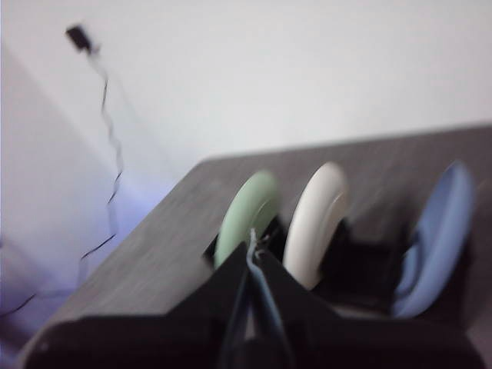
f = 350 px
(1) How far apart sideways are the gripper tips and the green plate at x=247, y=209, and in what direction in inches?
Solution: left by 0.3 in
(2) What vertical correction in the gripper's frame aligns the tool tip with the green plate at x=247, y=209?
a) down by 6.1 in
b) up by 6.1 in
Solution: a
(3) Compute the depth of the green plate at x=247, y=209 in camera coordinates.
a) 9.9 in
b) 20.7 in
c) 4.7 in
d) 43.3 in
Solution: b
